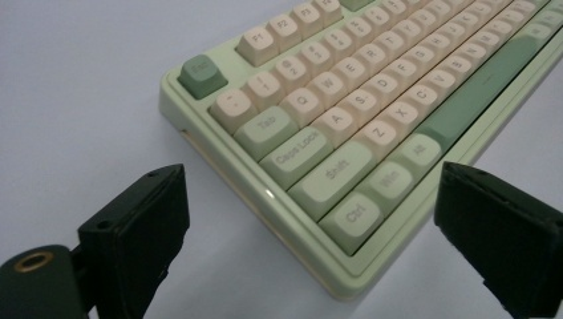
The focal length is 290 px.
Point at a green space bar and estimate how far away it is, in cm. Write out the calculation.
Position in the image: (450, 120)
Edge pixels: (470, 77), (493, 100)
Apparent size = √((493 - 470)² + (100 - 77)²) = 33 px
Actual size ≈ 1.8 cm
Distance from the camera = focal length × actual size / apparent size = 290 × 1.8 / 33 = 15.8 cm
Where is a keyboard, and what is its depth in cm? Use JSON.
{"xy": [364, 89], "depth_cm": 15.1}
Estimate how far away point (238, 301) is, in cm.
12.2
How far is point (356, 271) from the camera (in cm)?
10.9
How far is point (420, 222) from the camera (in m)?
0.124
